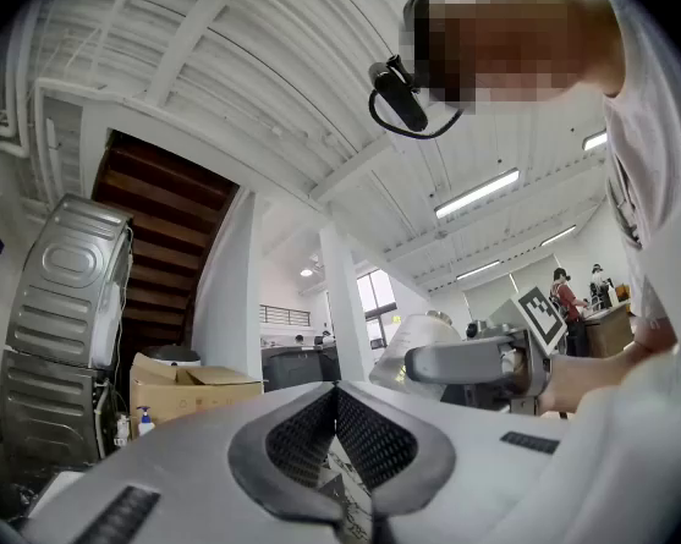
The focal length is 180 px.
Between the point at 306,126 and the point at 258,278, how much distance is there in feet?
4.58

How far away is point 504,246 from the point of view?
12.256 feet

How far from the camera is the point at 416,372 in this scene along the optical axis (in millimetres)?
116

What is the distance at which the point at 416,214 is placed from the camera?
2719 mm

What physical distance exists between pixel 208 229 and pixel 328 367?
194.6 centimetres

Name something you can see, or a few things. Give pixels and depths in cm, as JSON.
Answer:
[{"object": "cardboard box", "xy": [186, 390], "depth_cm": 47.4}]

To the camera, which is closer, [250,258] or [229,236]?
[250,258]

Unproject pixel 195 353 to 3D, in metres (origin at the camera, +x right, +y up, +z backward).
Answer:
(-1.304, -0.717, -1.286)

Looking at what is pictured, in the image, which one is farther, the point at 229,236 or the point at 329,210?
the point at 329,210

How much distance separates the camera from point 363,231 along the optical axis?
9.514ft

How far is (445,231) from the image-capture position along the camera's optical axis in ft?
8.42

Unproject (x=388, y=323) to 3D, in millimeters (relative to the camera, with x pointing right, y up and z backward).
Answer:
(1449, -1542, -5346)

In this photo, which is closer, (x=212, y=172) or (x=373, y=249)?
(x=212, y=172)

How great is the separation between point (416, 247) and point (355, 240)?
1336mm

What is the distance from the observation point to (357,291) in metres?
1.87

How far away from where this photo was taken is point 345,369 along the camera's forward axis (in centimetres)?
149.7

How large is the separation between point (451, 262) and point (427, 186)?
2869 mm

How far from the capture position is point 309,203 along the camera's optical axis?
191.3 centimetres
